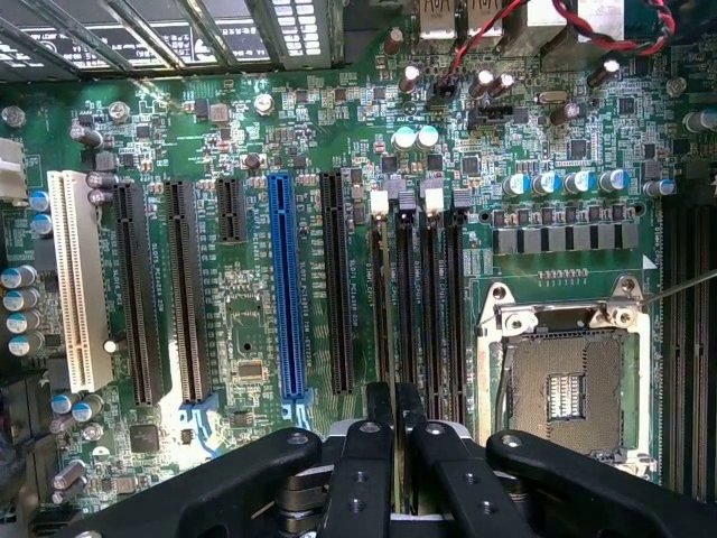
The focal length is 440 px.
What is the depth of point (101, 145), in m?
0.178
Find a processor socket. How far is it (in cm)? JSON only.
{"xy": [566, 387], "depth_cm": 19.1}
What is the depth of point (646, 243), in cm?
18.8
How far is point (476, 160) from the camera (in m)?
0.183
